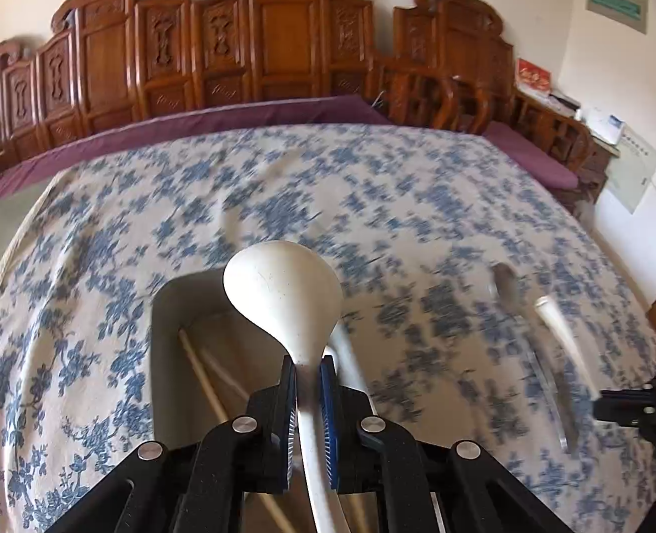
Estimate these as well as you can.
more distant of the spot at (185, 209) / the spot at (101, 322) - The spot at (185, 209)
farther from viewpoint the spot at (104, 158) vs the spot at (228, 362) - The spot at (104, 158)
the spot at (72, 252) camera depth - 28 cm
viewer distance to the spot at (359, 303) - 27 cm
